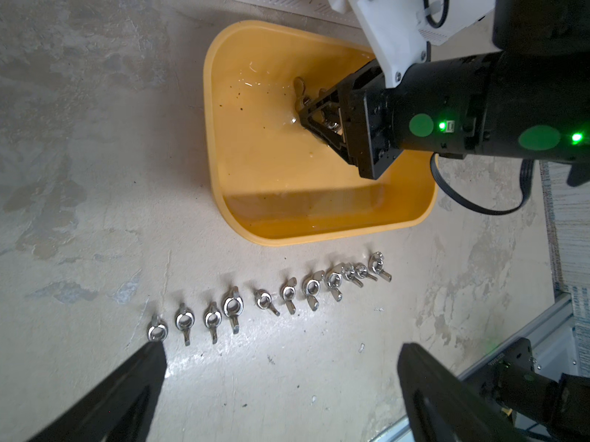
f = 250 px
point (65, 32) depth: 18.4 cm
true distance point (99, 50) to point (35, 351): 22.4 cm
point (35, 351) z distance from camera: 17.4 cm
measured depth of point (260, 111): 25.2 cm
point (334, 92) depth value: 20.5 cm
